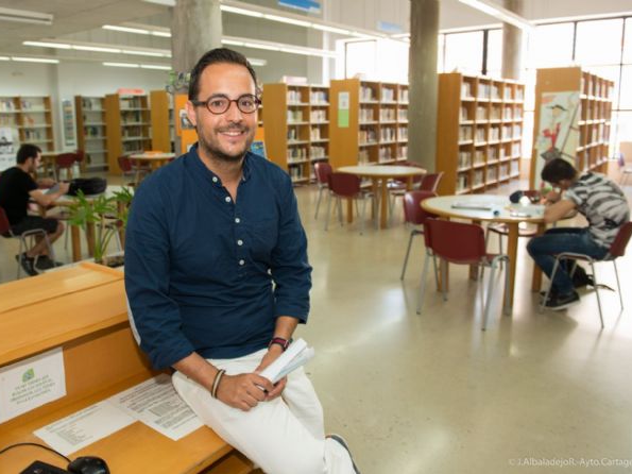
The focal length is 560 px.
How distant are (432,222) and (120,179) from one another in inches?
437

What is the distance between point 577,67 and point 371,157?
449 cm

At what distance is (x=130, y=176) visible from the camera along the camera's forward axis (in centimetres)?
1371

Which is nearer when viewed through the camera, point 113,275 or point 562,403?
point 113,275

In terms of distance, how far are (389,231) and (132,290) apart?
595cm

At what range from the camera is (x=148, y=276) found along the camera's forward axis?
1614 mm

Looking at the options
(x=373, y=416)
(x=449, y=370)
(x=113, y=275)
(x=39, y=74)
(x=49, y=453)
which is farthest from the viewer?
(x=39, y=74)

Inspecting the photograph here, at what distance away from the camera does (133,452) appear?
1507 millimetres

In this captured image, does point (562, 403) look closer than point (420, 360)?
Yes

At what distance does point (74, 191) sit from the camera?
5489 mm

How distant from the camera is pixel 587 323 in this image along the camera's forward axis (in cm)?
410

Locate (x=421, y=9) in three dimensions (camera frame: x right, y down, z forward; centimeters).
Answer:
(167, -363, 890)

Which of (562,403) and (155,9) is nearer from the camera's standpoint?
(562,403)

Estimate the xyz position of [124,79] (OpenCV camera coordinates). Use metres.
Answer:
(-5.78, -4.77, 16.86)

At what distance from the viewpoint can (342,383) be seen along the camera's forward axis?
318 centimetres

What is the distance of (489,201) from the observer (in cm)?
493

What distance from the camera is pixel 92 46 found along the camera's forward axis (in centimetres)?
1092

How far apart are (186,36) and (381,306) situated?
301 cm

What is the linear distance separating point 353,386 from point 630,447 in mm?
1366

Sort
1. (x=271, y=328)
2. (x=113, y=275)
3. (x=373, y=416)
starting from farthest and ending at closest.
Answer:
(x=373, y=416), (x=113, y=275), (x=271, y=328)

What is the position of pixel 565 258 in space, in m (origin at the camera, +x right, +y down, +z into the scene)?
(1.97, 0.17, 4.41)

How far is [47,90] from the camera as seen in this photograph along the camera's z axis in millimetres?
15166

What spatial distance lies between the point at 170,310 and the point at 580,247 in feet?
11.5
